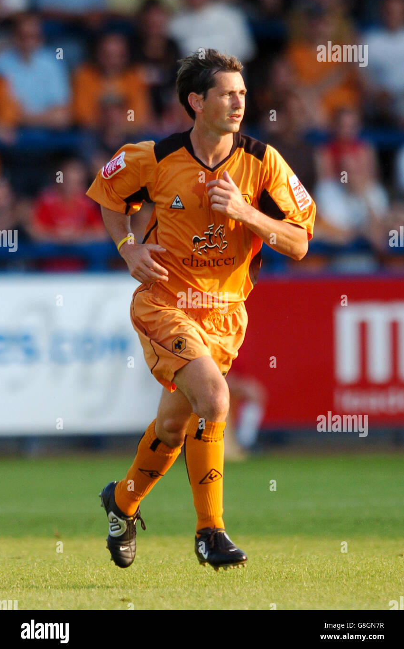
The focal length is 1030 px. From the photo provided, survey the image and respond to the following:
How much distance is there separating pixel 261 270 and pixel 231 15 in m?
3.91

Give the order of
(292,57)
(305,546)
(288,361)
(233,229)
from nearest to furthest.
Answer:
(233,229) < (305,546) < (288,361) < (292,57)

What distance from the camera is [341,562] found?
5.50m

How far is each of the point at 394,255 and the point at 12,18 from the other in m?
5.72

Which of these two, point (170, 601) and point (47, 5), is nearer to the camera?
point (170, 601)

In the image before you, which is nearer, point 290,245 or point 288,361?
point 290,245

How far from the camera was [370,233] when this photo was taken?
11.8 meters

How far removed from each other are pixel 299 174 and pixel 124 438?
3.47m

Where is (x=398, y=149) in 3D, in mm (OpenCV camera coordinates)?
(2478, -2209, 13043)

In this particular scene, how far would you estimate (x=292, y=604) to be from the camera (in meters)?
4.37

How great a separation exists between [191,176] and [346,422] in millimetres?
6289

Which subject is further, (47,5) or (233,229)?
(47,5)

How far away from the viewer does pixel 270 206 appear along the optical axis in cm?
519

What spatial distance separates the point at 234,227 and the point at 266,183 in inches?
10.7

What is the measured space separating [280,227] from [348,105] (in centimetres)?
868

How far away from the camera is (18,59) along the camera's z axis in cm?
1281

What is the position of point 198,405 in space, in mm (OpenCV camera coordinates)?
(-15, 385, 4899)

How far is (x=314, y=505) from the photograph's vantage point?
26.6 feet

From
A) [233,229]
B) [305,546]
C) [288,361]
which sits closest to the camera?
[233,229]

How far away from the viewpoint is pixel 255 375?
36.1 feet

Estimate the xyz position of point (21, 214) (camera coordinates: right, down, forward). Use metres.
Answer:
(-2.02, -1.23, 11.57)

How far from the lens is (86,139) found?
1222 centimetres
